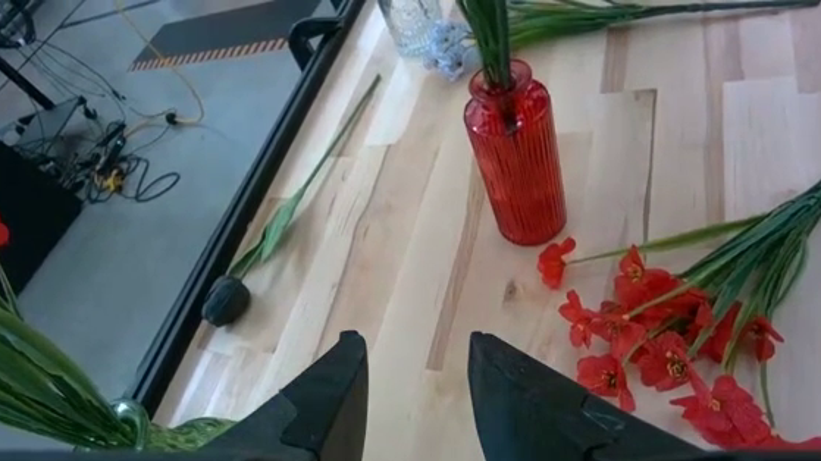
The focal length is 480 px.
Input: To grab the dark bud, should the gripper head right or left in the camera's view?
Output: left
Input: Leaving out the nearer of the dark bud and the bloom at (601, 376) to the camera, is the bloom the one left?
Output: no
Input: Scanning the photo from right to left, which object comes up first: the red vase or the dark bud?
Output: the red vase
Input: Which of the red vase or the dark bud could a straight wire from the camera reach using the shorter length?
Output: the red vase
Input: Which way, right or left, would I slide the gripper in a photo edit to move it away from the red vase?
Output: left
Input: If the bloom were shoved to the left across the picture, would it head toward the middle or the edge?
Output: the middle
